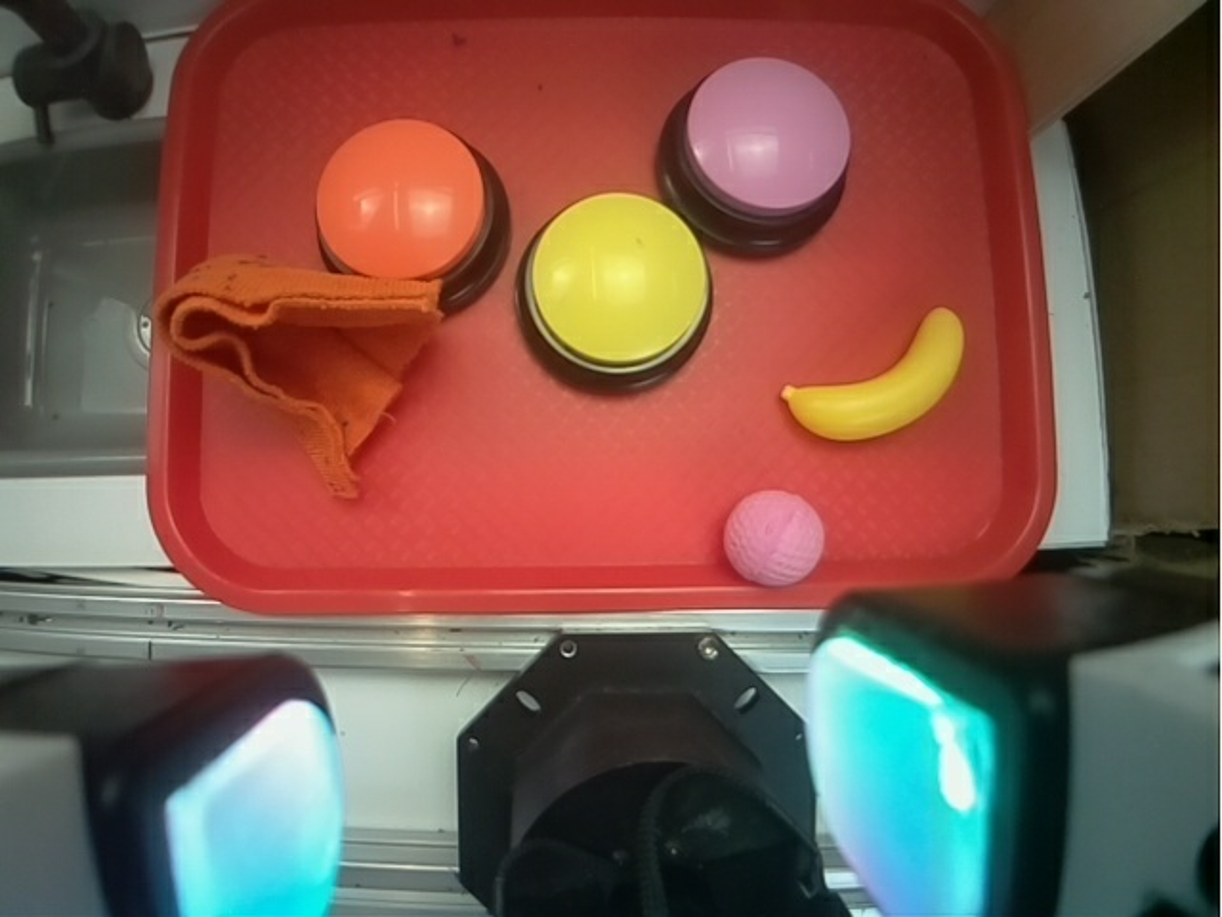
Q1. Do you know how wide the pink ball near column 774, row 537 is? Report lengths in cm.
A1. 4.1 centimetres

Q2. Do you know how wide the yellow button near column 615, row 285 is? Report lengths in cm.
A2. 7.4 centimetres

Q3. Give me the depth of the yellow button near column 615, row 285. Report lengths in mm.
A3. 257 millimetres

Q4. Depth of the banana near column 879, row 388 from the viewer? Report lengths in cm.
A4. 27.6 centimetres

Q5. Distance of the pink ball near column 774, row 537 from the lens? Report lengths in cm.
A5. 26.0 centimetres

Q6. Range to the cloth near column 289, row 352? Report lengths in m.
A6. 0.259 metres

